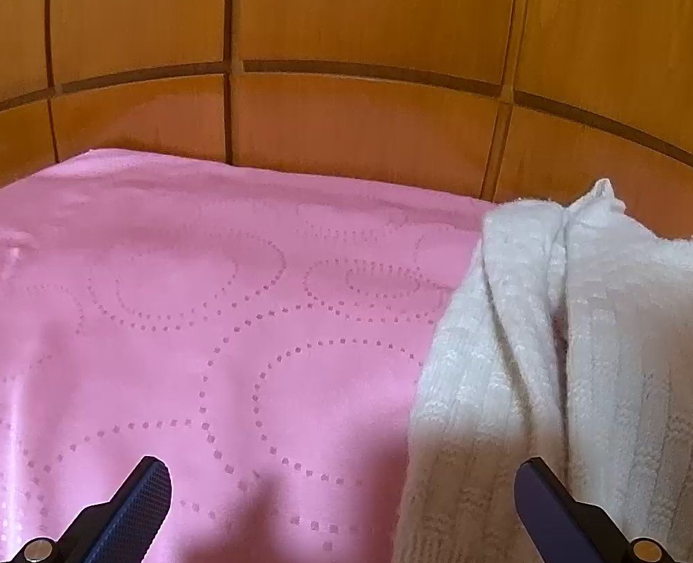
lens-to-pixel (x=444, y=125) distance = 595 mm.
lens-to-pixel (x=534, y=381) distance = 191 mm.
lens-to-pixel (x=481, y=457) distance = 174 mm.
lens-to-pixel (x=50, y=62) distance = 607 mm.
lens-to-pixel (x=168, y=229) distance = 403 mm.
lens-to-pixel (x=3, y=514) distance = 138 mm.
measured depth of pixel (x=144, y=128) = 667 mm.
